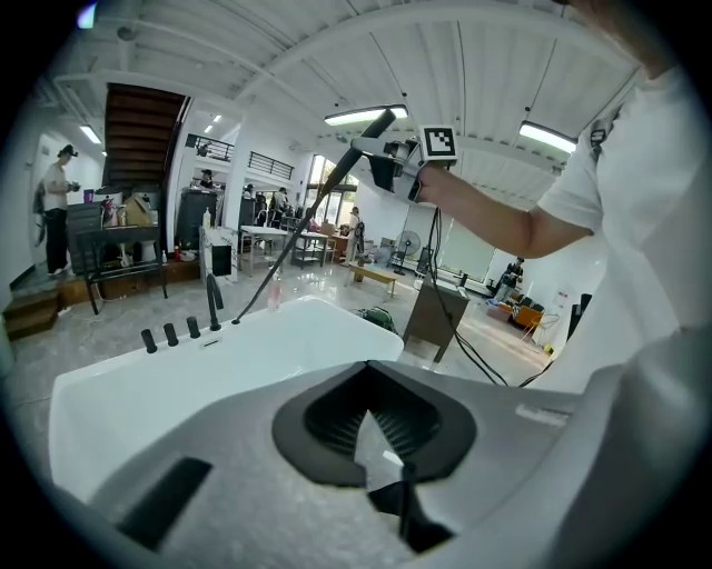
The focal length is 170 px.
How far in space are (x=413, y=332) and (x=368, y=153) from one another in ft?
5.647

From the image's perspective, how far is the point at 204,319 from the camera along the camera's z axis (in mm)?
1357

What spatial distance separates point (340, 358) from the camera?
1.031 metres

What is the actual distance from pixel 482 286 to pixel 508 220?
6076mm

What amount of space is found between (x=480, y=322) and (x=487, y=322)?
302 mm

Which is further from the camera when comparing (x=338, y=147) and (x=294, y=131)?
(x=338, y=147)

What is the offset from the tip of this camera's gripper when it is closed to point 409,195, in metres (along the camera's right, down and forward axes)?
(0.088, -0.222, 0.185)

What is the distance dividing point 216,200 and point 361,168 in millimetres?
4023

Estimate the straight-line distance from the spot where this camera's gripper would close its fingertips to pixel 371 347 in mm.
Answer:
928

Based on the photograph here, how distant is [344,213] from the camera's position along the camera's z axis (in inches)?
220.30

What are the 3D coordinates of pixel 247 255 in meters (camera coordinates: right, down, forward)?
(-2.105, -0.517, 2.802)

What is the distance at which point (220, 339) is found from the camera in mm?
624

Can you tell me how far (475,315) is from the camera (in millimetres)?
3337

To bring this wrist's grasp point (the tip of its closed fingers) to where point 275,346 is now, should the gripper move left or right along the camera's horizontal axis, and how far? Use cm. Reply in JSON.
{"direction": "left", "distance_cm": 50.9}

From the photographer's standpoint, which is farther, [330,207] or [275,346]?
[330,207]

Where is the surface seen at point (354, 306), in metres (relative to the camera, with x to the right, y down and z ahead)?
(-0.086, 0.375, 2.637)

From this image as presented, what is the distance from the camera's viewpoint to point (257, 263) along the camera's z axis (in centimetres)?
324.9

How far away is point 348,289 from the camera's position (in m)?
3.236

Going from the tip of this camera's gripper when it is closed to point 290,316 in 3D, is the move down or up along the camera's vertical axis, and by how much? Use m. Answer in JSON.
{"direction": "down", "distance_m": 0.157}

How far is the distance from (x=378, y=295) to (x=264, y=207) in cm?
301.0

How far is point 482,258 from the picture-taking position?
463.6 cm

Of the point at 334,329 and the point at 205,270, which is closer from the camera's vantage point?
the point at 334,329

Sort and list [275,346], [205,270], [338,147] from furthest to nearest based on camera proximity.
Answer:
[338,147], [205,270], [275,346]

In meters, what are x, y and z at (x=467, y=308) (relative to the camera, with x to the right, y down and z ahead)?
(2.590, 0.624, 3.620)

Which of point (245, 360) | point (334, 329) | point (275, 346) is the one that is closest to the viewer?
point (245, 360)

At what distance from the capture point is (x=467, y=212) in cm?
28.5

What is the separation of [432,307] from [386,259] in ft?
14.980
